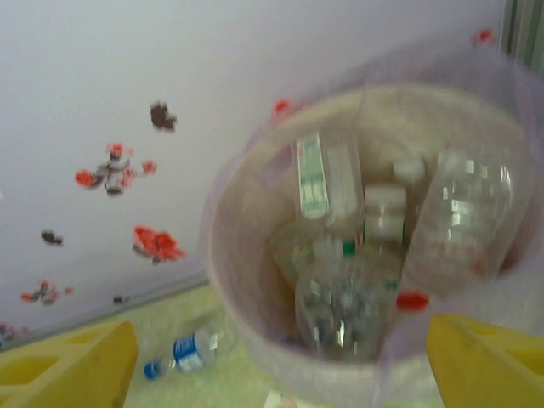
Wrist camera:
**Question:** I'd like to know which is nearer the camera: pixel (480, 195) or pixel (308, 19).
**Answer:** Pixel (480, 195)

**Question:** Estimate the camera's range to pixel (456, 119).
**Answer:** 291mm

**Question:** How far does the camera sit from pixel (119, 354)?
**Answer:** 86mm

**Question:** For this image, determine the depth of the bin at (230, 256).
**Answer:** 309mm

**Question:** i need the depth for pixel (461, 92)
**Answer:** 266mm

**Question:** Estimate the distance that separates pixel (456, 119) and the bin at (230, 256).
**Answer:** 238mm

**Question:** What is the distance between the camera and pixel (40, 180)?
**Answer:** 472mm

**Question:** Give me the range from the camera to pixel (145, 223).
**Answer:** 563mm

